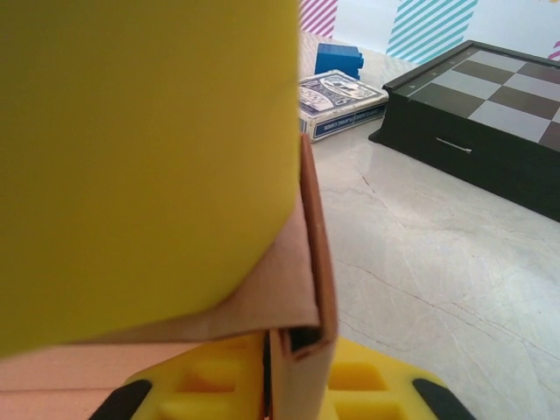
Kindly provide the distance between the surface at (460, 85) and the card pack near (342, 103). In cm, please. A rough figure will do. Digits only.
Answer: 9
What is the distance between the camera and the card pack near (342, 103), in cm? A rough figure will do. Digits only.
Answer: 26
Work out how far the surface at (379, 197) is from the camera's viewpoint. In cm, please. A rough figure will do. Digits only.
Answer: 21
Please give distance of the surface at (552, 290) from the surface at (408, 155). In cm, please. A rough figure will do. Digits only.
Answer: 12
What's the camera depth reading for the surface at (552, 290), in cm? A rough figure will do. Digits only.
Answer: 17
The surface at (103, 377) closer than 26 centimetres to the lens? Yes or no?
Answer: Yes.
